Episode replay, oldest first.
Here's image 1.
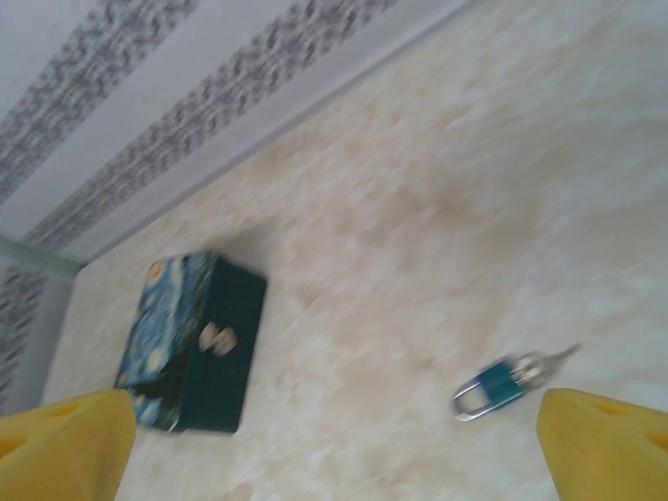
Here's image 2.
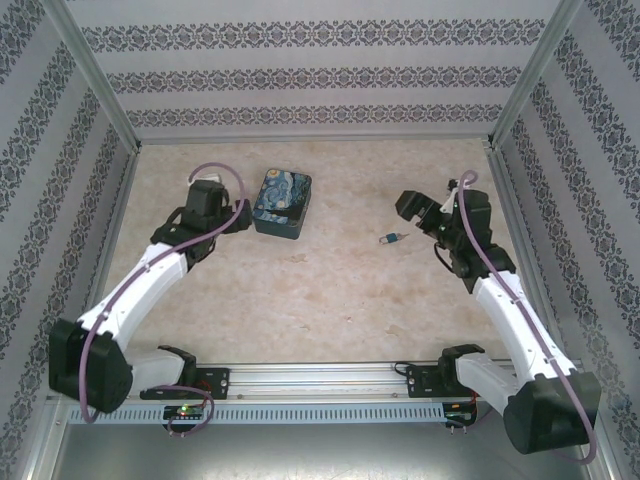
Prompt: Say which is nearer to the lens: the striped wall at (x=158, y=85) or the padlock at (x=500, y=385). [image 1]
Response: Between the striped wall at (x=158, y=85) and the padlock at (x=500, y=385), the one more in the foreground is the padlock.

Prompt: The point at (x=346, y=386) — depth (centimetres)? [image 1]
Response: Looking through the camera, the point at (x=346, y=386) is about 34.9 cm away.

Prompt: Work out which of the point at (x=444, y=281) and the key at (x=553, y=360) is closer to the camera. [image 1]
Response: Comparing how far the point at (x=444, y=281) and the key at (x=553, y=360) are from the camera, the nearer is the key at (x=553, y=360).

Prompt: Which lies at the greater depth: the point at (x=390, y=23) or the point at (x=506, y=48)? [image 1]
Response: Of the point at (x=390, y=23) and the point at (x=506, y=48), the one with the larger depth is the point at (x=390, y=23).

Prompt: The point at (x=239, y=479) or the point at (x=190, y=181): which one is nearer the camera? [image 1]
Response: In the depth comparison of the point at (x=239, y=479) and the point at (x=190, y=181), the closer one is the point at (x=239, y=479).

